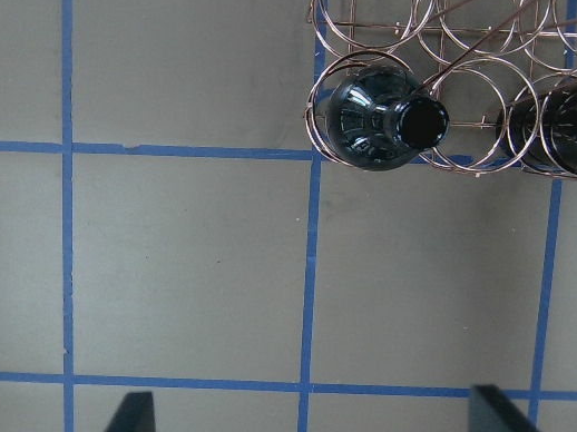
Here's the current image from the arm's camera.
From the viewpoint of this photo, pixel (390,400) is 543 millimeters away.
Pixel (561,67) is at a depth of 499 millimeters.
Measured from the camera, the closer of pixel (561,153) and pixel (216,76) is pixel (561,153).
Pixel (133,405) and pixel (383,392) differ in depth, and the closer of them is pixel (133,405).
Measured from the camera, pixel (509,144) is 456 millimeters away.
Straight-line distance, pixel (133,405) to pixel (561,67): 513 millimeters.
